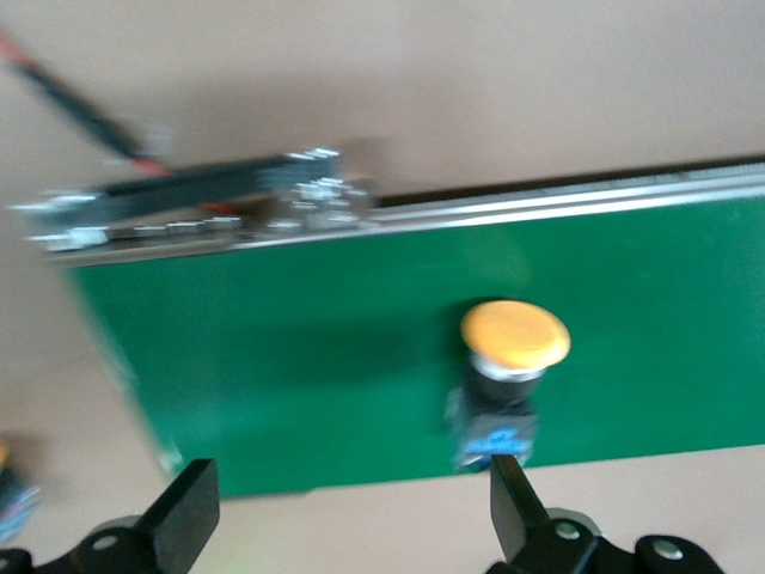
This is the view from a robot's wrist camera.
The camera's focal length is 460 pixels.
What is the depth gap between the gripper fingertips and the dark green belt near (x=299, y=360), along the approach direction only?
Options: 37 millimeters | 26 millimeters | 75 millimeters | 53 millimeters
53 millimeters

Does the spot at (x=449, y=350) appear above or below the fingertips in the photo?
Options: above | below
above

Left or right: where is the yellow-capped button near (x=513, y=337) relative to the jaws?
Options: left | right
right

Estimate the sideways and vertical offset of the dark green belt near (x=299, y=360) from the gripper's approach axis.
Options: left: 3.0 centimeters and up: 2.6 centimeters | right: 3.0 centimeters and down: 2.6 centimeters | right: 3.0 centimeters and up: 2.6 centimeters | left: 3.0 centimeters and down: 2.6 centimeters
left: 3.0 centimeters and up: 2.6 centimeters

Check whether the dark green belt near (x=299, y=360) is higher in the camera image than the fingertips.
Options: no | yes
yes

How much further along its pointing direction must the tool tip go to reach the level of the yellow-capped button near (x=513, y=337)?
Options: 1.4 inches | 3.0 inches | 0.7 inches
1.4 inches

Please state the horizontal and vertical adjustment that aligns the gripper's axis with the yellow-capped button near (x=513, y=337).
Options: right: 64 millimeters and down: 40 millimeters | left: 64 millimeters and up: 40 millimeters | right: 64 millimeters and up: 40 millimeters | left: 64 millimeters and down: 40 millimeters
right: 64 millimeters and up: 40 millimeters

